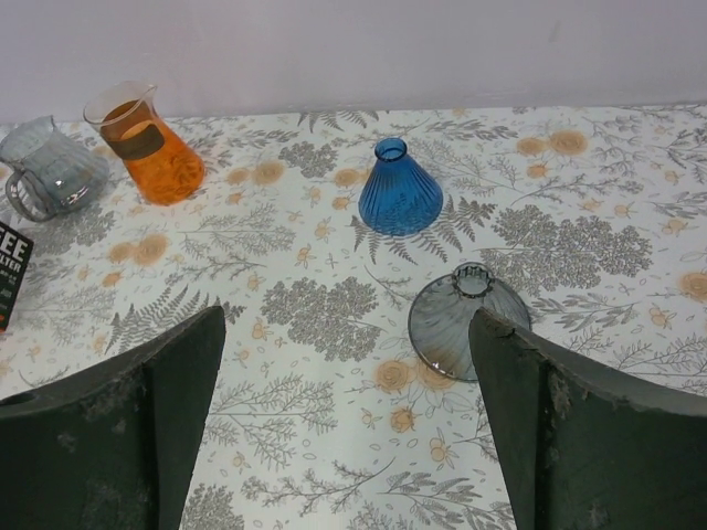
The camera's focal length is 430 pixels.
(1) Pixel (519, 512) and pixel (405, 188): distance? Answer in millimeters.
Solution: 356 mm
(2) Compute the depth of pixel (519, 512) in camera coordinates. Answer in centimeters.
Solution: 11 cm
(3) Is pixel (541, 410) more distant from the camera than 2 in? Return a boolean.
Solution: True
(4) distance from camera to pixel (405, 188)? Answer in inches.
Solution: 17 in
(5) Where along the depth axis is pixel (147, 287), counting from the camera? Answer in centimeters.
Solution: 49 cm
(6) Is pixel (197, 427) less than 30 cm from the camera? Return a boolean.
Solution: True
